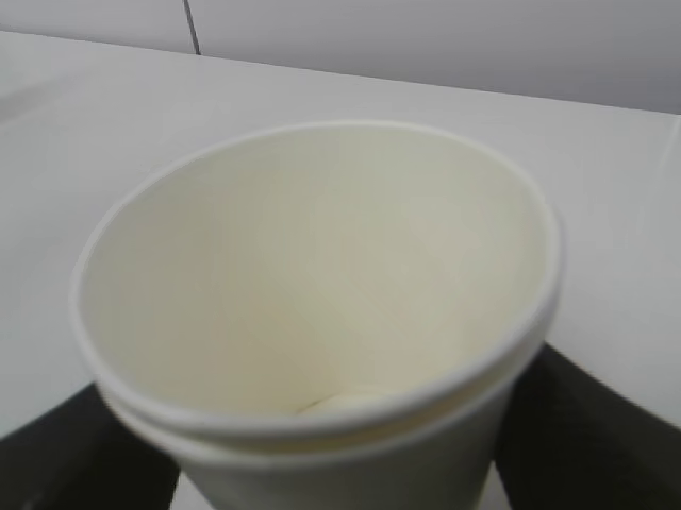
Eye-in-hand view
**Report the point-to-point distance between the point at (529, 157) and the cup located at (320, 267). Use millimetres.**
~168 mm

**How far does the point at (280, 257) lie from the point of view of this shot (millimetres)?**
~126 mm

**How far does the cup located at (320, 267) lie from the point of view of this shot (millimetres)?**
~130 mm

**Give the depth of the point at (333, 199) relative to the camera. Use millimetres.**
~122 mm

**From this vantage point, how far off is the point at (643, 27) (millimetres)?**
~305 mm

